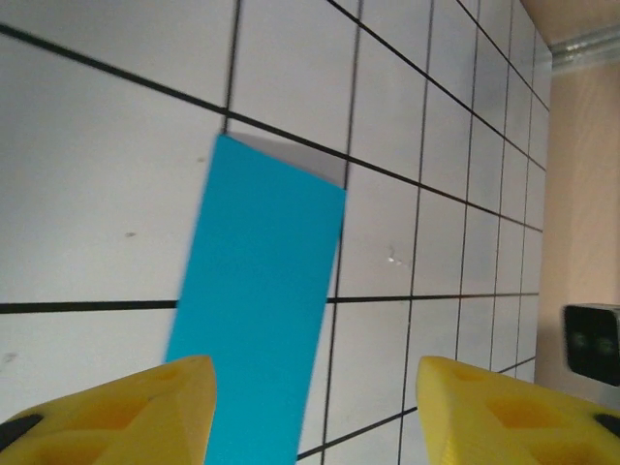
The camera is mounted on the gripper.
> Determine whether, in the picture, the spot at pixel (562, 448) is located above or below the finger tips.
below
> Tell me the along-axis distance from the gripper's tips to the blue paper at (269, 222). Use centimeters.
13.3
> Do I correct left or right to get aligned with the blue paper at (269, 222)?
left
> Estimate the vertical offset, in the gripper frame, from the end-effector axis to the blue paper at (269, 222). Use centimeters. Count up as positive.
-2.0
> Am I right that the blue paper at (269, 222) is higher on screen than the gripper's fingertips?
yes
